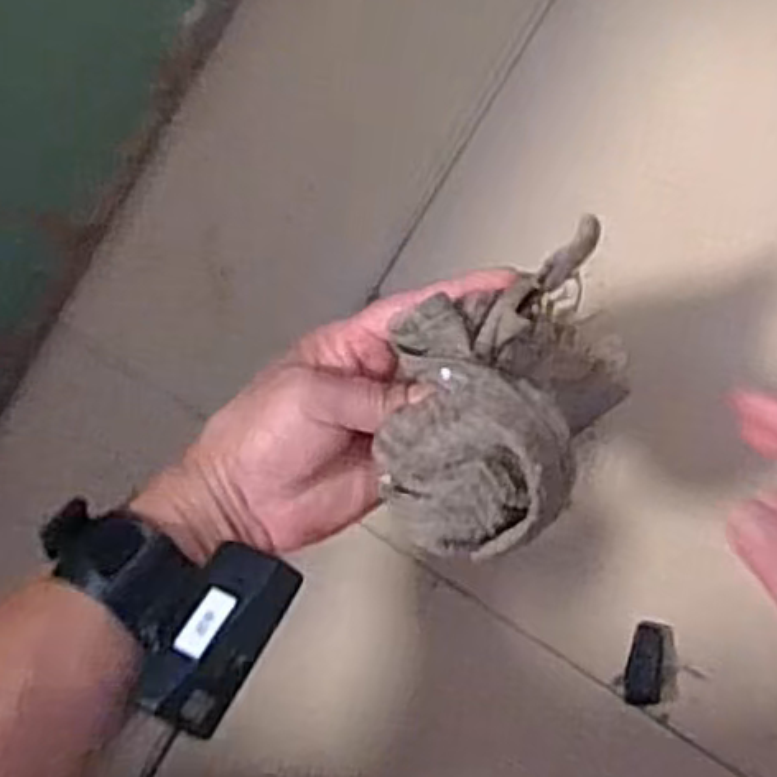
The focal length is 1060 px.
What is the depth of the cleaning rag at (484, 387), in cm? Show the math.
Edge pixels: (593, 215), (424, 549)
True size ≈ 15.1 cm
Apparent size = √((593 - 424)² + (549 - 215)²) = 374 px
Distance = focal length × true size / apparent size = 1060 × 15.1 / 374 = 42.8 cm
